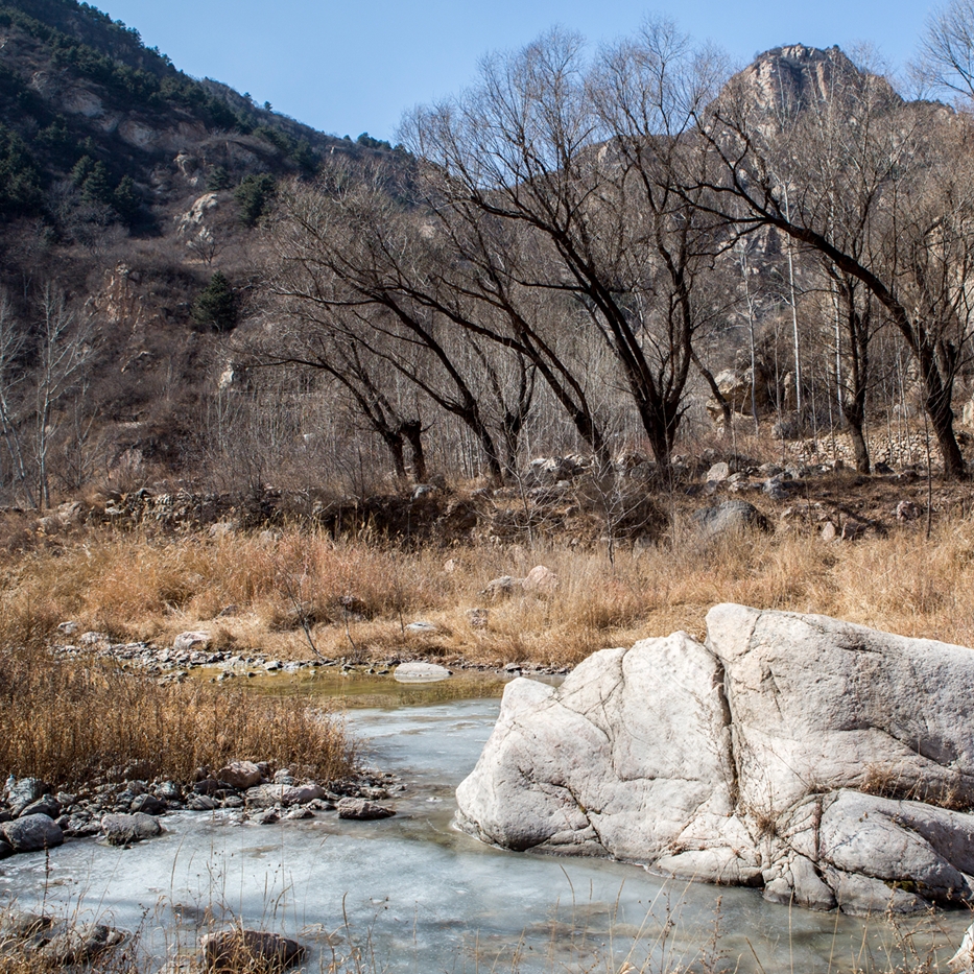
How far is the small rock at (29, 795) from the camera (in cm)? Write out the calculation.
Edge pixels: (6, 789), (48, 789)
Real size ≈ 22.5 cm
Size in pixels = 48 − 6 = 42 px
Focal length ≈ 910 px
Depth = focal length × real size ÷ size in pixels = 910 × 22.5 ÷ 42 = 487.5 cm
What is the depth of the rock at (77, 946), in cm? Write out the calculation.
Edge pixels: (39, 953), (124, 934)
Real size ≈ 28.9 cm
Size in pixels = √((124 − 39)² + (953 − 934)²) = 87 px
Depth = focal length × real size ÷ size in pixels = 910 × 28.9 ÷ 87 = 302.3 cm
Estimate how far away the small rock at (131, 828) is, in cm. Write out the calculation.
Edge pixels: (100, 829), (162, 828)
Real size ≈ 31.8 cm
Size in pixels = √((162 − 100)² + (829 − 828)²) = 62 px
Depth = focal length × real size ÷ size in pixels = 910 × 31.8 ÷ 62 = 466.7 cm
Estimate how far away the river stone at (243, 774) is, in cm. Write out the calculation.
Edge pixels: (218, 773), (263, 776)
Real size ≈ 27.4 cm
Size in pixels = √((263 − 218)² + (776 − 773)²) = 45 px
Depth = focal length × real size ÷ size in pixels = 910 × 27.4 ÷ 45 = 554.1 cm
